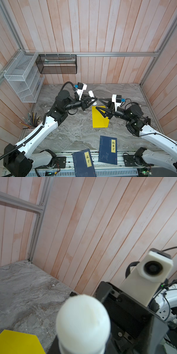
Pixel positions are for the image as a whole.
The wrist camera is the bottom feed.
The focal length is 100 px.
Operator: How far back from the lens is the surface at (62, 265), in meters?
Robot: Depth: 0.789 m.
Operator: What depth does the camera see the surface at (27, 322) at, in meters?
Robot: Looks like 0.408 m.
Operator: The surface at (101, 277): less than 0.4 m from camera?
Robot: no
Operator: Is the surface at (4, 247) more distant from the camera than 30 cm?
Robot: yes
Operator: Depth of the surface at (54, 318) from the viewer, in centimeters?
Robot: 48.6 cm from the camera.
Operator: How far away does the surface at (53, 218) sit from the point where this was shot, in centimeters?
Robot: Depth: 70.2 cm.
